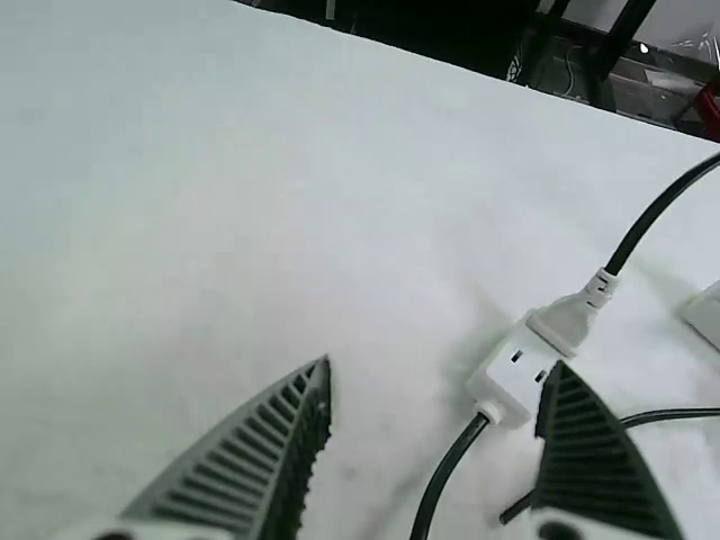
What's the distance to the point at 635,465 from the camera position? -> approx. 8.6 centimeters
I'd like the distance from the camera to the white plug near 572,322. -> approx. 18.7 centimeters
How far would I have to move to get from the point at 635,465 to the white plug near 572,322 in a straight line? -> approx. 10.8 centimeters
